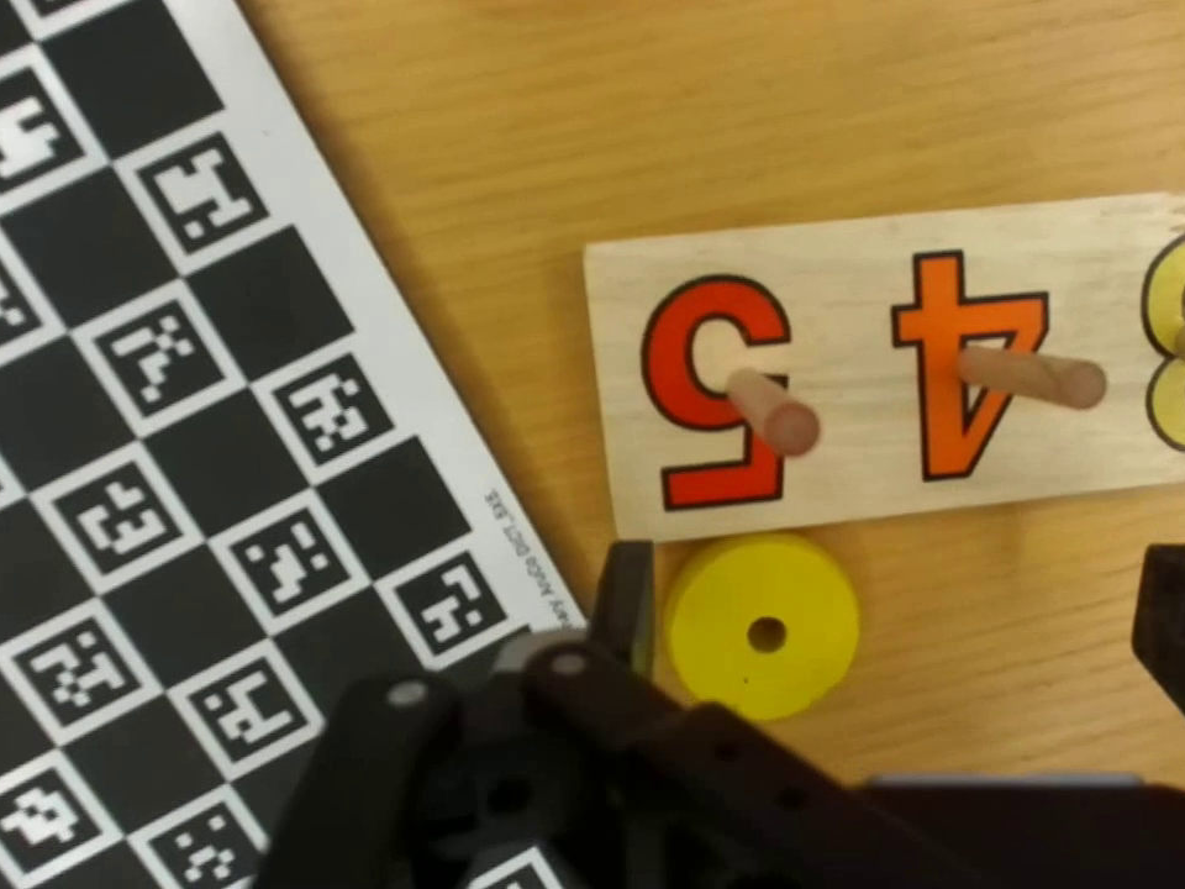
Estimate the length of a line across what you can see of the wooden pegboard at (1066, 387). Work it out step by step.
Real size ~ 5.3 cm
Opposite edges: (1047, 203), (1078, 494)
Size in pixels = sqrt((1078 - 1047)**2 + (494 - 203)**2) = 293 px
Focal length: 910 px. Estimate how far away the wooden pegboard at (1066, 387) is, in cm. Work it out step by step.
Depth = focal length * real size / size in pixels = 910 * 5.3 / 293 = 16.5 cm
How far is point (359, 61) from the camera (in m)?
0.153
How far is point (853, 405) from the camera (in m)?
0.161
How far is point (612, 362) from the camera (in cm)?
15.6
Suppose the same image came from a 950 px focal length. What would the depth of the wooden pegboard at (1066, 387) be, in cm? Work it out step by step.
Depth = focal length * real size / size in pixels = 950 * 5.3 / 293 = 17.2 cm
